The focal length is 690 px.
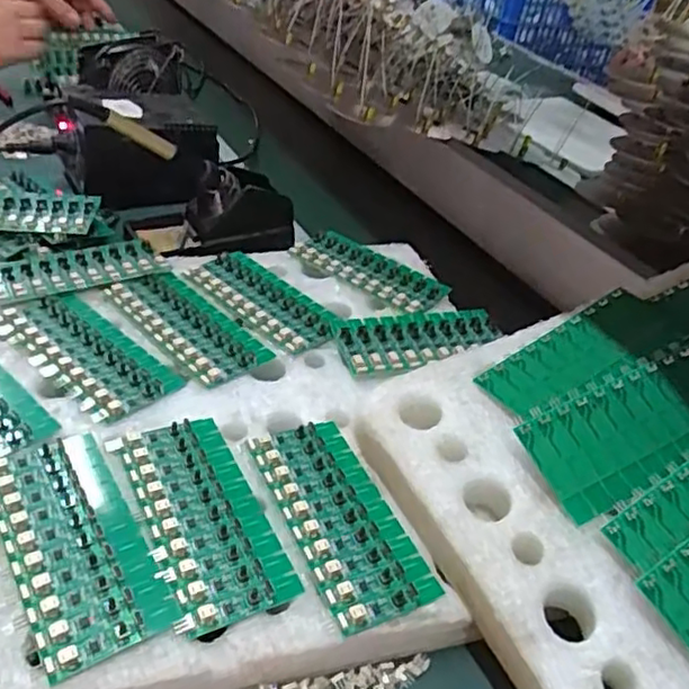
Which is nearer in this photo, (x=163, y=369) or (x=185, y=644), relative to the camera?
(x=185, y=644)

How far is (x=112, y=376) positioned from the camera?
0.47m

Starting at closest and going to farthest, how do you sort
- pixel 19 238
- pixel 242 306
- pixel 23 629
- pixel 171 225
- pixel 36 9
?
1. pixel 23 629
2. pixel 242 306
3. pixel 19 238
4. pixel 171 225
5. pixel 36 9

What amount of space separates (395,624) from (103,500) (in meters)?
0.17

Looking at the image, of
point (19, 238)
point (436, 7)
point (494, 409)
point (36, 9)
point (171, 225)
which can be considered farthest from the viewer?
point (436, 7)

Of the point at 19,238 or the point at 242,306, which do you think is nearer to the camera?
the point at 242,306

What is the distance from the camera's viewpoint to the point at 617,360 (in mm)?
440

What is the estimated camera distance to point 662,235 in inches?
27.62

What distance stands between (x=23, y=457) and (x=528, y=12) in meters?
2.32

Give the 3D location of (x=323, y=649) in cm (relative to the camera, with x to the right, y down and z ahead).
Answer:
(-1.0, 15.0, 34.1)

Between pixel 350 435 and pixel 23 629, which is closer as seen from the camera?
pixel 23 629

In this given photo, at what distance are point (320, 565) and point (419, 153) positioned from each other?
1.871ft

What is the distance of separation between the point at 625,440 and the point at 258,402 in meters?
0.23

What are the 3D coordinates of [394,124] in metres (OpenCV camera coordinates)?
(0.061, -0.267, 0.837)

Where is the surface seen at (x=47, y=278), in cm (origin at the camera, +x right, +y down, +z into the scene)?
(-23.0, -5.1, 53.6)

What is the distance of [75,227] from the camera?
0.61m

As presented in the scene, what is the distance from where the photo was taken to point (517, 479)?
392mm

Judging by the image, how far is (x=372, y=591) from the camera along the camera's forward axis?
1.190 ft

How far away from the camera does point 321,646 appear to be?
0.34 m

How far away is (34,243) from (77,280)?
0.09 m

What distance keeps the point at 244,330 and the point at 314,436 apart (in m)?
0.12

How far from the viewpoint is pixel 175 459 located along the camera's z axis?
415 millimetres

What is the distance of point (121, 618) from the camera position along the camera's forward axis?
329mm
